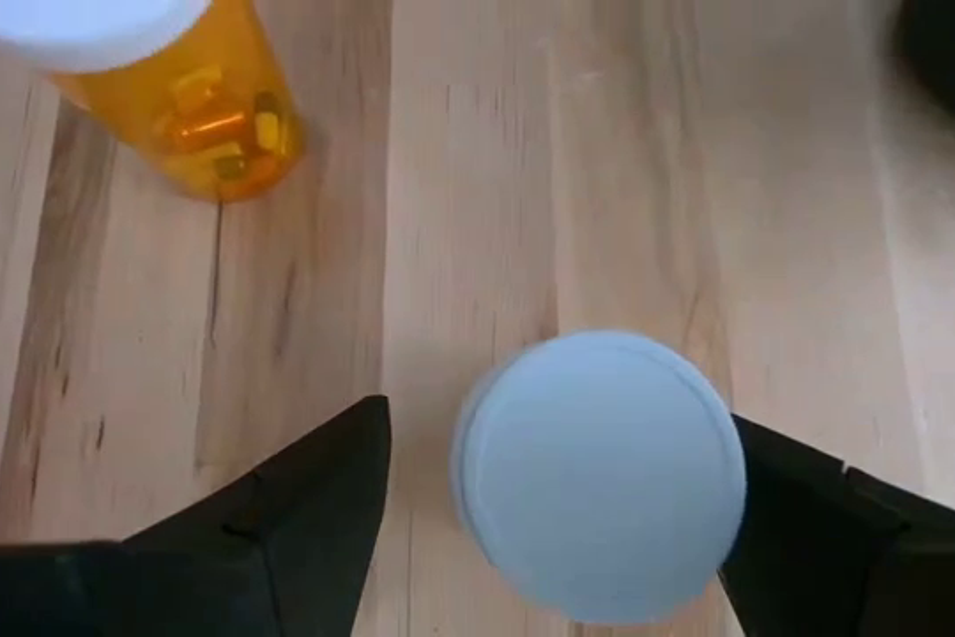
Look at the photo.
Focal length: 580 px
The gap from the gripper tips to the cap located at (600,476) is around 4 cm.
